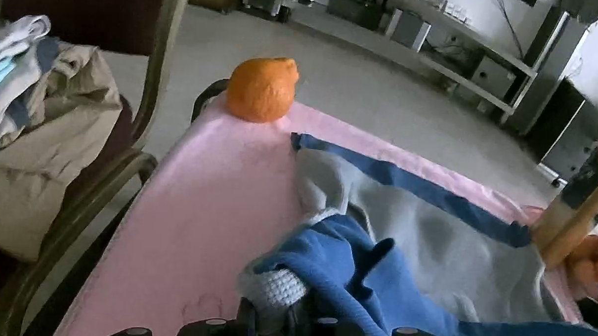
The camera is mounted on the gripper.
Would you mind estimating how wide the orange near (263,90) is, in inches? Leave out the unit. 3.9
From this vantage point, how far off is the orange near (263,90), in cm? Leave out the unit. 48.4
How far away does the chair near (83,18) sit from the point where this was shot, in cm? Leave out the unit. 39.6
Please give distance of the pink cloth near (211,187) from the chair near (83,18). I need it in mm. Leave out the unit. 301
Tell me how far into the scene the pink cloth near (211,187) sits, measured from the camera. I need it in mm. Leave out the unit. 420
